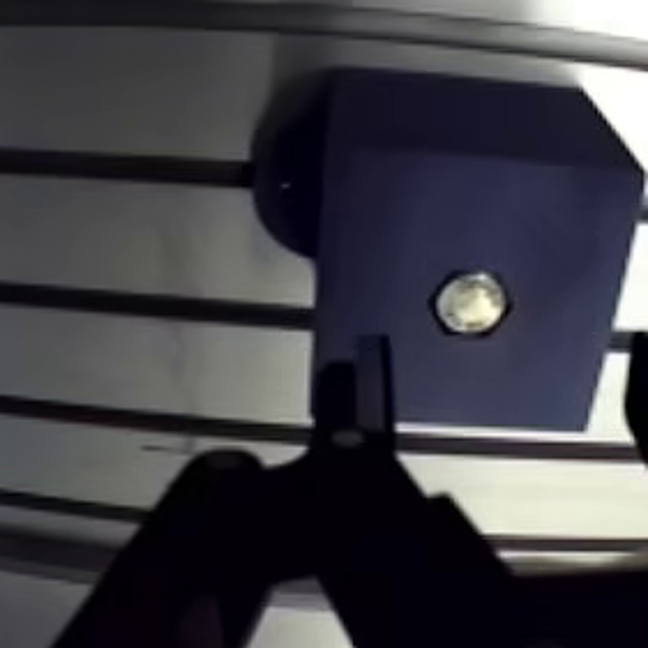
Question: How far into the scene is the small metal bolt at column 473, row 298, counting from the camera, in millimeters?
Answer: ~209 mm.

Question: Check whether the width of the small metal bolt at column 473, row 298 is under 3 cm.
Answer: Yes.

